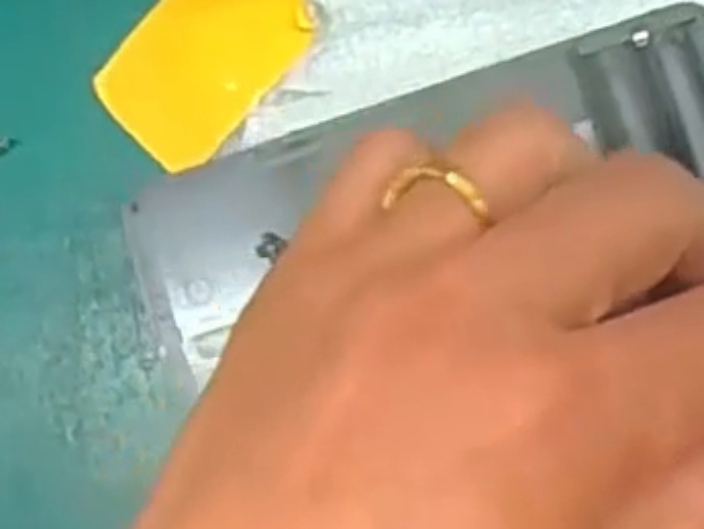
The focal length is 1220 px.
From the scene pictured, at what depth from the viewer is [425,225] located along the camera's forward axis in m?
0.199

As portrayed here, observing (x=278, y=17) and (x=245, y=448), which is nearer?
(x=245, y=448)

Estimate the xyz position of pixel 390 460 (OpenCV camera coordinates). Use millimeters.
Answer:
(5, 27, 168)

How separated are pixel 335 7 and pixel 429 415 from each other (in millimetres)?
127

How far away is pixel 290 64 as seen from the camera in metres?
0.268

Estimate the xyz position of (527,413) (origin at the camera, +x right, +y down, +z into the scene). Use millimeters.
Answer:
(24, 20, 164)

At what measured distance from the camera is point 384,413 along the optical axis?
17.0 centimetres

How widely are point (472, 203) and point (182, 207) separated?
0.306ft

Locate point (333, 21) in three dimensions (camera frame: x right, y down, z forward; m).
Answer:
(-0.004, -0.053, 0.267)

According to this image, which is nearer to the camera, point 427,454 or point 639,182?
point 427,454

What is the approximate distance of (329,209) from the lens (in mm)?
213

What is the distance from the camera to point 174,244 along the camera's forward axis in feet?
0.883

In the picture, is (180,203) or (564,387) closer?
(564,387)

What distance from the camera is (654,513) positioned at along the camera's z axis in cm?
19.6

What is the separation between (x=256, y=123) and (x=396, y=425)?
116 millimetres

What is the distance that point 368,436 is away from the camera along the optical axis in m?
0.170

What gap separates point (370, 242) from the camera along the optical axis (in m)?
0.200

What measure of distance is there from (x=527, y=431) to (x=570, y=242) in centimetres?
3.7

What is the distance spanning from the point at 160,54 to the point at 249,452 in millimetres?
120

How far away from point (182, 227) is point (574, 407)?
0.419 ft

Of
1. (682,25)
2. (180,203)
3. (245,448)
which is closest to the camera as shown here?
(245,448)

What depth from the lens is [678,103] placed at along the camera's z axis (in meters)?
0.248

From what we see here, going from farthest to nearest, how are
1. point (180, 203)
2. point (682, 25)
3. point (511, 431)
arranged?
point (180, 203) > point (682, 25) > point (511, 431)
